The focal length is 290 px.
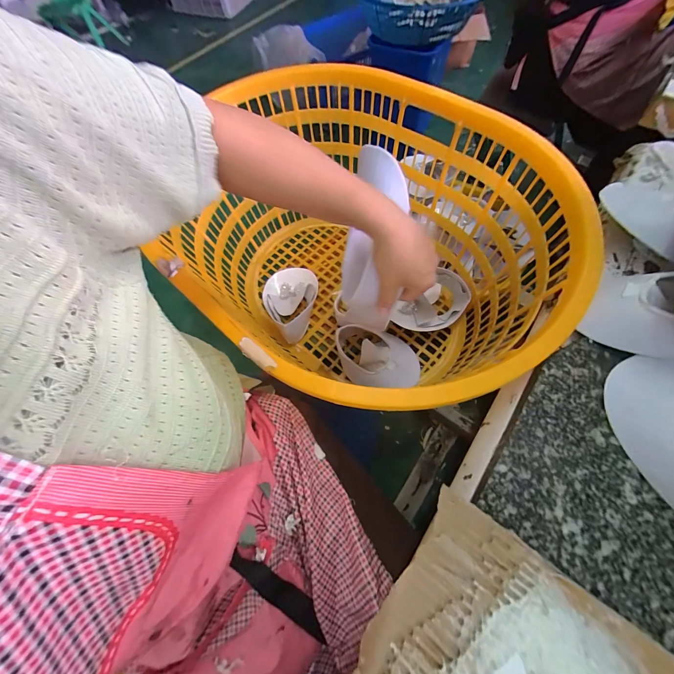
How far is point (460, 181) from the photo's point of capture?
0.493 metres

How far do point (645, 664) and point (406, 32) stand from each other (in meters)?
1.811

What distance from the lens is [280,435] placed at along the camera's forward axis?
1.111 ft

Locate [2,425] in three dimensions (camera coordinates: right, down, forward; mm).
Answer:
(-128, 34, 111)

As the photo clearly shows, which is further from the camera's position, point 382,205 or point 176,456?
point 382,205

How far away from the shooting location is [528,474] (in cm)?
24.7

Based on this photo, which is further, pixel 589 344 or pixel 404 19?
pixel 404 19

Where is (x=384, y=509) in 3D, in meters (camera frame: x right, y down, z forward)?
(0.064, 0.233, 0.394)

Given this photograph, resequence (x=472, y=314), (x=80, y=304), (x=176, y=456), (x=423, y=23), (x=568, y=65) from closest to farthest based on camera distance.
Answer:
(x=80, y=304), (x=176, y=456), (x=472, y=314), (x=568, y=65), (x=423, y=23)

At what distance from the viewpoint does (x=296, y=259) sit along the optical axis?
27.23 inches

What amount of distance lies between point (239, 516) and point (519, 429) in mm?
257

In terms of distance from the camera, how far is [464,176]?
483mm

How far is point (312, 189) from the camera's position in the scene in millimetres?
262

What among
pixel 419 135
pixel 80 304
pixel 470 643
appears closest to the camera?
pixel 80 304

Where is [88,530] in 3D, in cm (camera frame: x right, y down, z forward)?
(-11.6, 9.0, 13.6)

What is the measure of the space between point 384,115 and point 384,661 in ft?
2.295

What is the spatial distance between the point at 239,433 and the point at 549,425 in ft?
0.964

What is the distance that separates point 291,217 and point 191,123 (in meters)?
0.538

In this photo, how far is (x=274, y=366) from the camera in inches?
11.31

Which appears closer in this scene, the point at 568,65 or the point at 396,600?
the point at 396,600

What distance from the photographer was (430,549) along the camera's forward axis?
22.9 centimetres

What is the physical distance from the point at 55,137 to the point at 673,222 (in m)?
0.523

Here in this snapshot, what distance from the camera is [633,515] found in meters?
0.230
